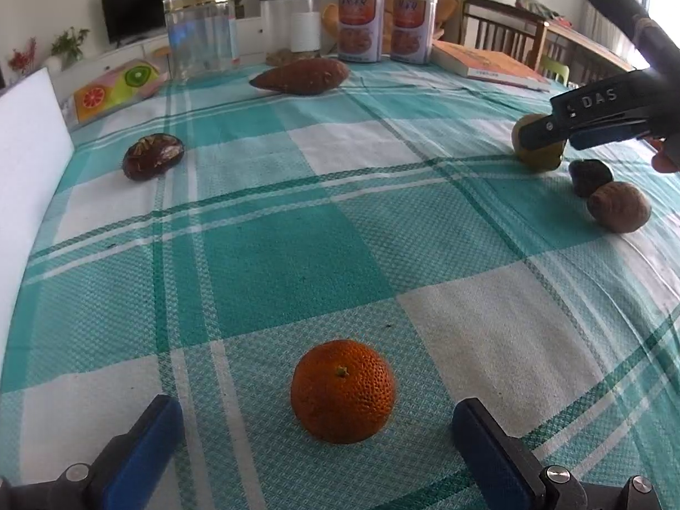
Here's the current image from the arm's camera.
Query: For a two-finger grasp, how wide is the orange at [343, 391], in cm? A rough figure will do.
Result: 3 cm
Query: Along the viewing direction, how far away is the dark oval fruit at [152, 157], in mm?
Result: 200 mm
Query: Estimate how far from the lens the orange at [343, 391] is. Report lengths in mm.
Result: 93 mm
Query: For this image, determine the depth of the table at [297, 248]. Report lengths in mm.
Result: 161 mm
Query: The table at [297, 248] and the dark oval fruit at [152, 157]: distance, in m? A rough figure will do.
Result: 0.13 m
